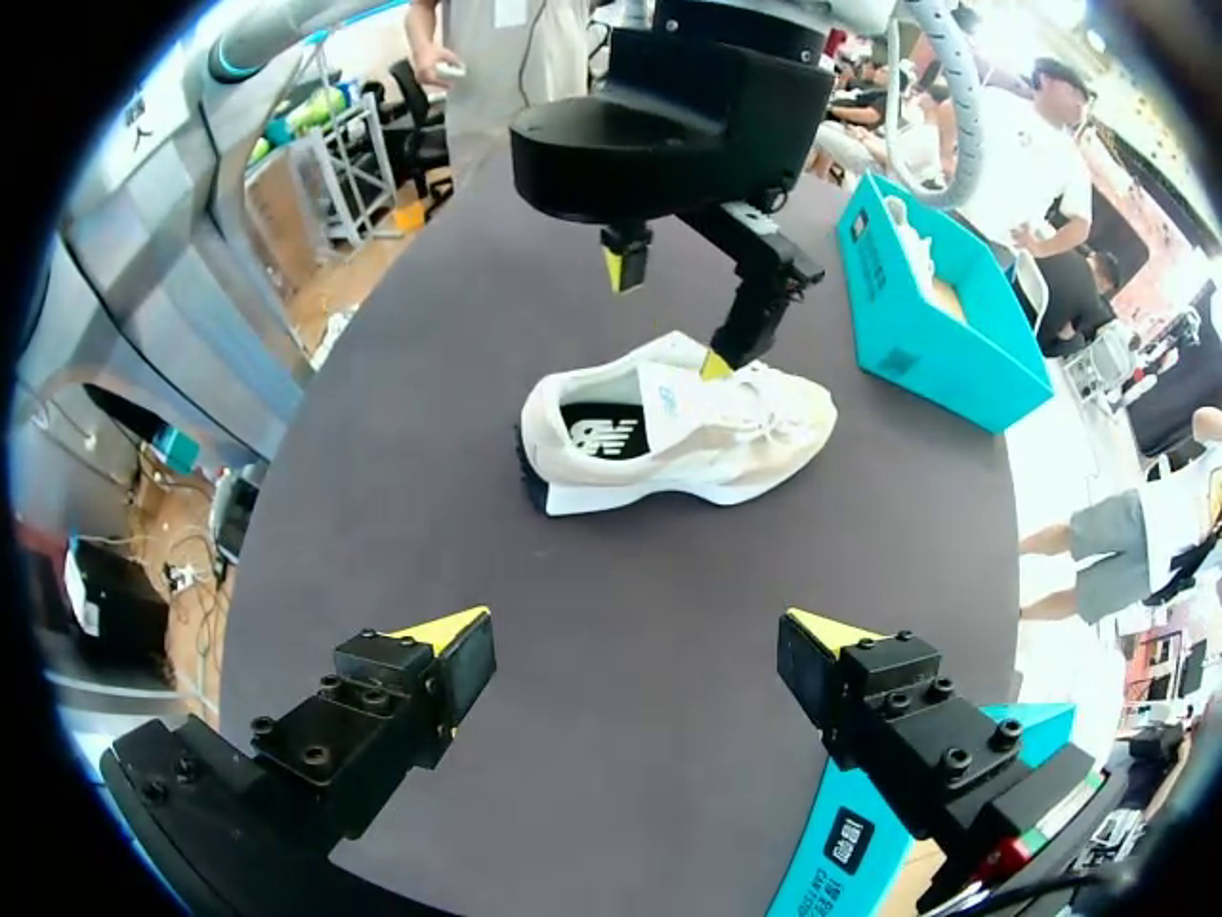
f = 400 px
Prompt: Give me the width of the shoe, please. (in inches)
Response: 5.0

